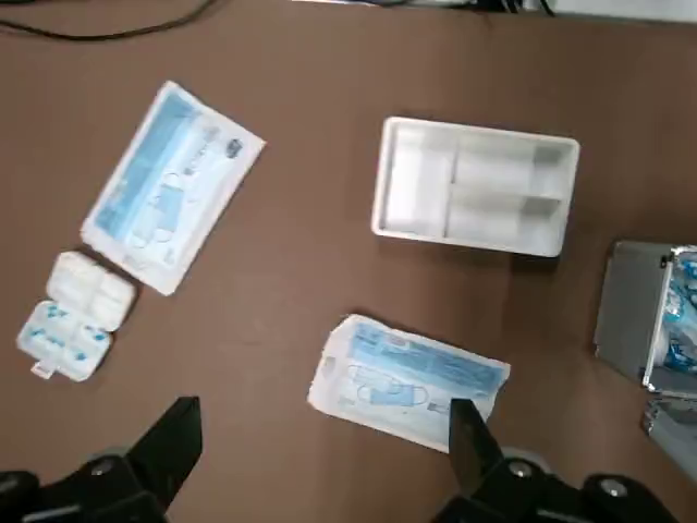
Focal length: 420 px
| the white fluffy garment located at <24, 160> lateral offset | white fluffy garment not visible |
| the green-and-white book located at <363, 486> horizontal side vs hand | not in view |
